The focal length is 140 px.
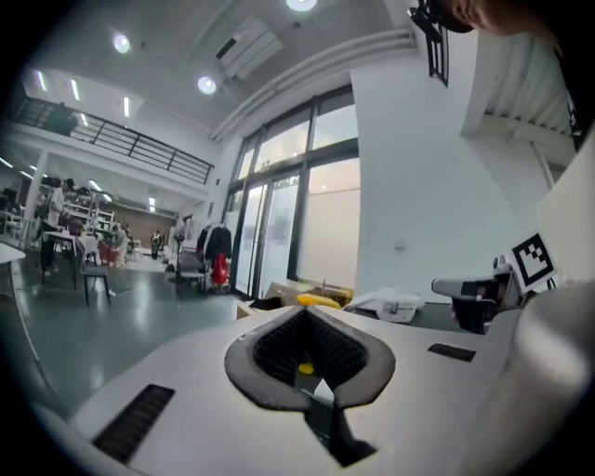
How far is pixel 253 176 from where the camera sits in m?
2.868

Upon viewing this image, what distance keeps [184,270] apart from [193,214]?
331.0 cm

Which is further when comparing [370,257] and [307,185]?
[307,185]

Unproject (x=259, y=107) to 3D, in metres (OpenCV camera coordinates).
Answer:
(-1.123, -3.449, 2.974)

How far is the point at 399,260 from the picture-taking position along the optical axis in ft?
3.470

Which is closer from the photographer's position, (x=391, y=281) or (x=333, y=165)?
(x=391, y=281)

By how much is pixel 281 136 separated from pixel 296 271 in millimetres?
2965

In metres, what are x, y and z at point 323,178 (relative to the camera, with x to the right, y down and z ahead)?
(0.334, -0.846, 2.009)

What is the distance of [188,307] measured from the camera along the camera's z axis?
5.513 feet

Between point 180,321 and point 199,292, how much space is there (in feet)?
3.777

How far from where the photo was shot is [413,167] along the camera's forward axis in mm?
1064

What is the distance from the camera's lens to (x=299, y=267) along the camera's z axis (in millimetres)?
1983

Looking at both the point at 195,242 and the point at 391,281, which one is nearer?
the point at 391,281

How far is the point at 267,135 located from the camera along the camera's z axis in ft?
10.649

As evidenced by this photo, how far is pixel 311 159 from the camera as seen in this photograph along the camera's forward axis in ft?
6.765

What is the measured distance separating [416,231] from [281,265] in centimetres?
178.3

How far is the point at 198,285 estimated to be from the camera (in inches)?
96.48

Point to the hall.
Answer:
(302,312)
